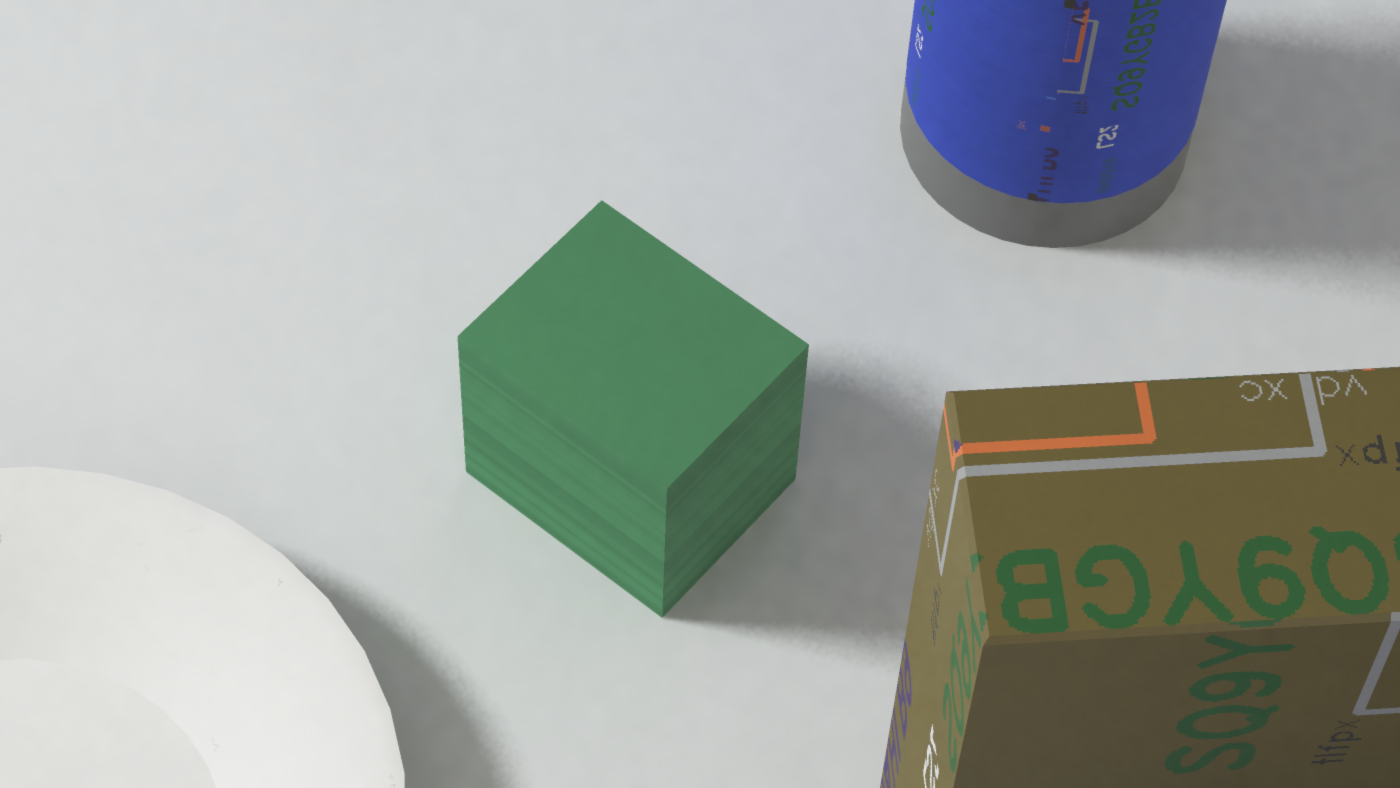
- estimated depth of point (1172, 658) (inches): 15.8
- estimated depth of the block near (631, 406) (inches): 22.4
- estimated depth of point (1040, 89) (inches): 23.8
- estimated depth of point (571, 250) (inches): 23.1
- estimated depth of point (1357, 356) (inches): 24.9
